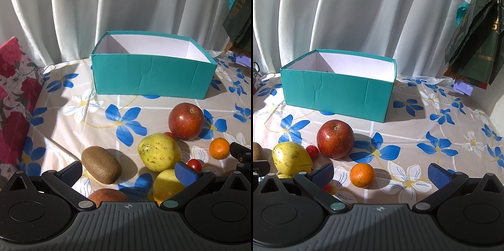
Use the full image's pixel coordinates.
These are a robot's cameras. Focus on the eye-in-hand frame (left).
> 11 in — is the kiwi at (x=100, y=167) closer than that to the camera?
Yep.
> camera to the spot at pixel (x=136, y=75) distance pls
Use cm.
30.2 cm.
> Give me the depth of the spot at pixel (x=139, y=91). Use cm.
33.8 cm.
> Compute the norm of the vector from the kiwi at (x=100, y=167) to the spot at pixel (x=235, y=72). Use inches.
26.5 in.
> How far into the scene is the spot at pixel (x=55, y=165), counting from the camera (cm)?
23.2 cm.
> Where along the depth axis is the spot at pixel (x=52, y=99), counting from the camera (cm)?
34.5 cm.
